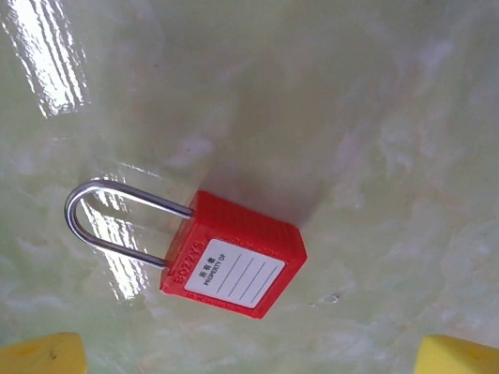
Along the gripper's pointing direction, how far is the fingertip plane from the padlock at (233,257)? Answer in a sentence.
The padlock at (233,257) lies ahead of the gripper tips, along the gripper axis, by 4.1 centimetres.
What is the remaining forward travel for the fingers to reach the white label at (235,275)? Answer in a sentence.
Counting only the direction the gripper points, the white label at (235,275) is ahead of the jaw tips by 4.2 centimetres.
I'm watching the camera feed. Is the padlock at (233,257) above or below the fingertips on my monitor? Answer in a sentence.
In the image, the padlock at (233,257) is above the fingertips.
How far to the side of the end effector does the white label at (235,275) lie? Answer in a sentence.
Lining my fingers up with the white label at (235,275) takes a sideways move of 0.5 centimetres to the left.
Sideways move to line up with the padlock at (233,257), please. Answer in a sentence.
The off-center distance of the padlock at (233,257) from the gripper centerline is 0.6 centimetres to the left.
